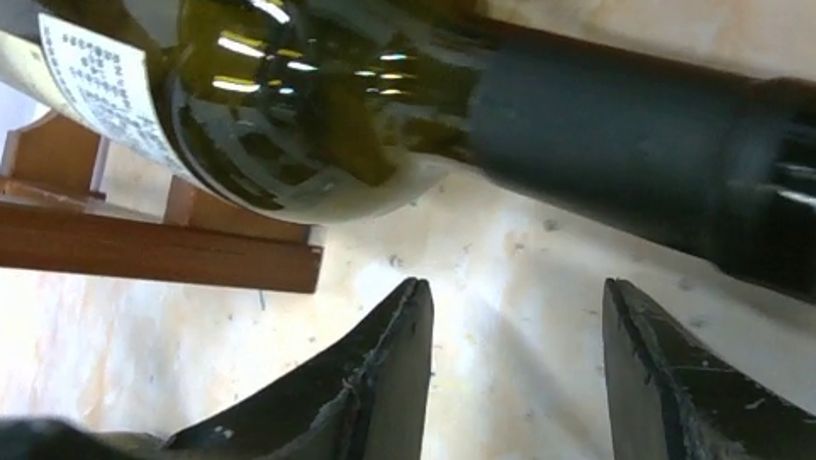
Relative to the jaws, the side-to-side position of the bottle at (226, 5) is 5.0cm left.
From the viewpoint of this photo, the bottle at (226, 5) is 12.7cm away.
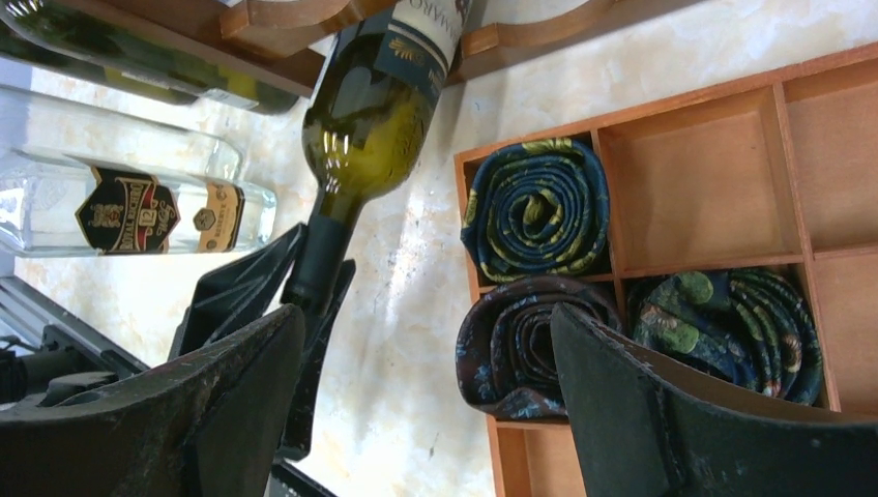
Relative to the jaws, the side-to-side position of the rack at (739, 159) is 17.5cm right.
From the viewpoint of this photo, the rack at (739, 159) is 25.2cm away.
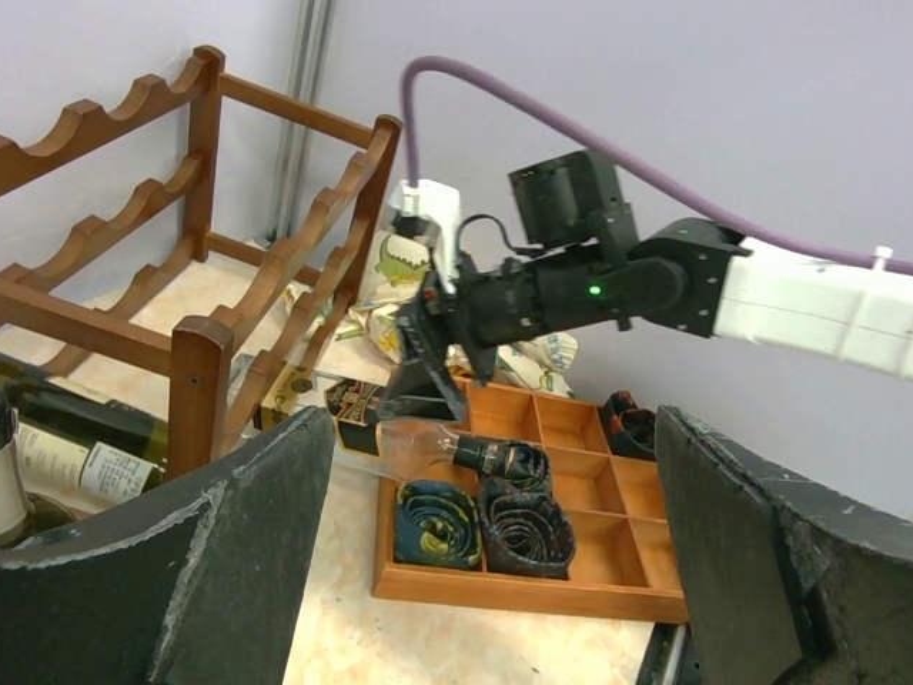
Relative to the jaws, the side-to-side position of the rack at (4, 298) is 27.2cm left.
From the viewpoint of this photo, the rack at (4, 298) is 34.0cm away.
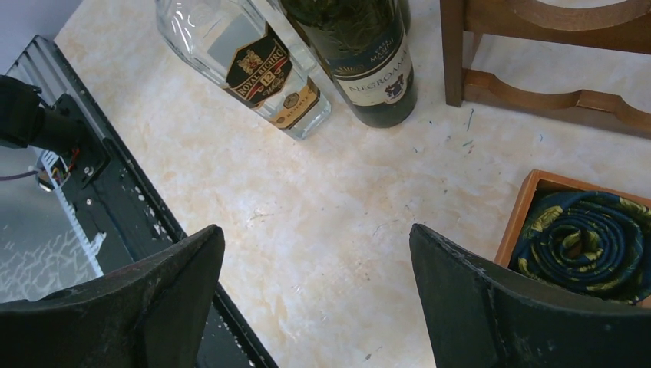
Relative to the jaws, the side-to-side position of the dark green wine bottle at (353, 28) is 2.2cm right.
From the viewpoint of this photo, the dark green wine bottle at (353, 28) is 21.2cm away.
